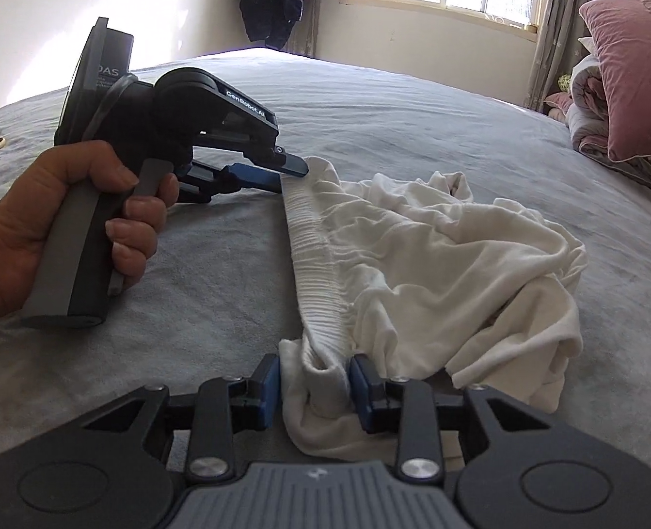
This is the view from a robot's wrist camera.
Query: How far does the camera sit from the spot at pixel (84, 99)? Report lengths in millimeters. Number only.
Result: 144
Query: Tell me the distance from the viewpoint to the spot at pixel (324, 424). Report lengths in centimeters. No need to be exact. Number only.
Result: 12
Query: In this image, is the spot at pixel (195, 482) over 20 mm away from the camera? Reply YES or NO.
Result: YES
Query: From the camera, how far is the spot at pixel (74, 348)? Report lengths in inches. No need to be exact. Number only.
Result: 6
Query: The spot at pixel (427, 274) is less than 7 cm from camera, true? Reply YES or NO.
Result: NO
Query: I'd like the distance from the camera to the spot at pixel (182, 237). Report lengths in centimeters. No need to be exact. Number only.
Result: 23
